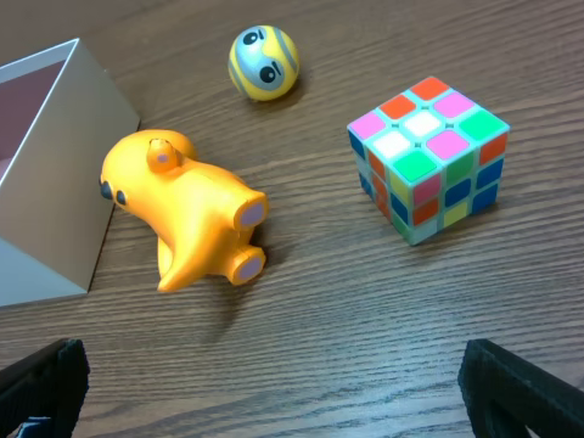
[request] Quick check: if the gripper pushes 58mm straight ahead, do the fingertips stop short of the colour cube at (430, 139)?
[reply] Yes.
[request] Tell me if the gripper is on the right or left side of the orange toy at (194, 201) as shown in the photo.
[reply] Right.
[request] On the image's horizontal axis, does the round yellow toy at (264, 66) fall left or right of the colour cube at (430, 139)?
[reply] Left.
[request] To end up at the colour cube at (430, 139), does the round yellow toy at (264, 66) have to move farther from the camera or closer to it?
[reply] Closer.
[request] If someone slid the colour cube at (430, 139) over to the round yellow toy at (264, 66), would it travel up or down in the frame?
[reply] Up.
